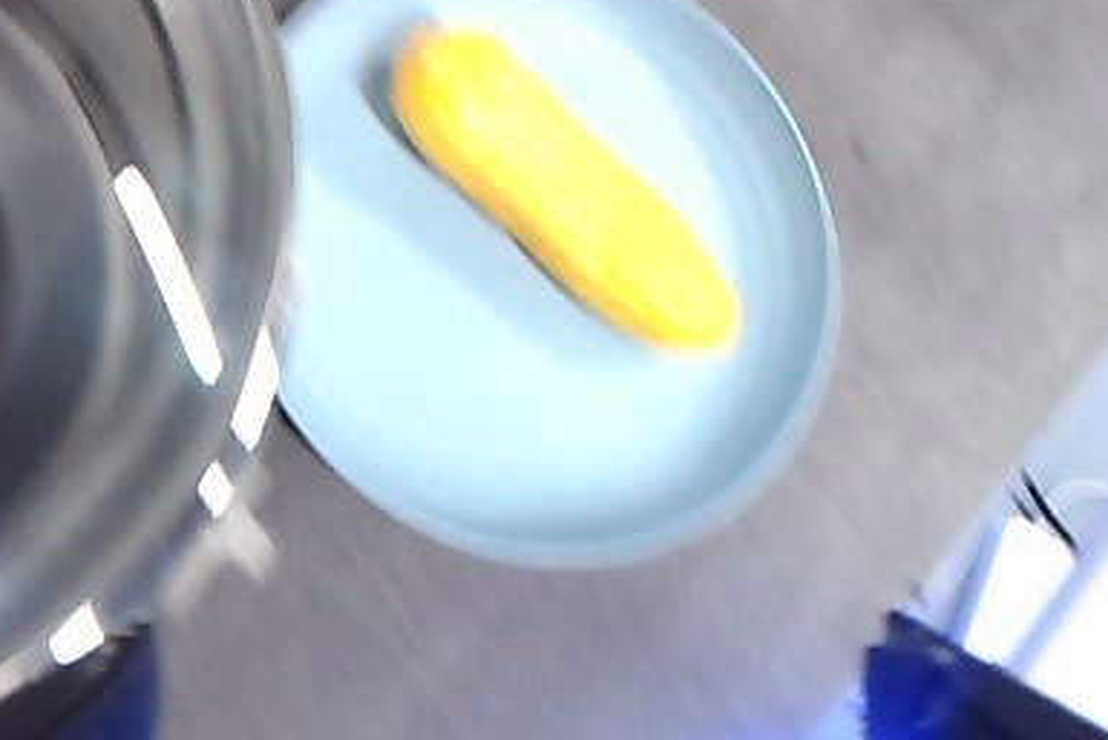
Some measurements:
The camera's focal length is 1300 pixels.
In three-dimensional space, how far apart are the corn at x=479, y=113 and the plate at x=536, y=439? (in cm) 10.0 centimeters.
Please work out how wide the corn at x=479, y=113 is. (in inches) 1.6 inches.
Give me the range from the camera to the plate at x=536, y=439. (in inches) 15.9 inches.
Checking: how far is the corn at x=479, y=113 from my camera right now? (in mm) 390 millimeters.
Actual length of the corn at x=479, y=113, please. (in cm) 13.5 centimeters.
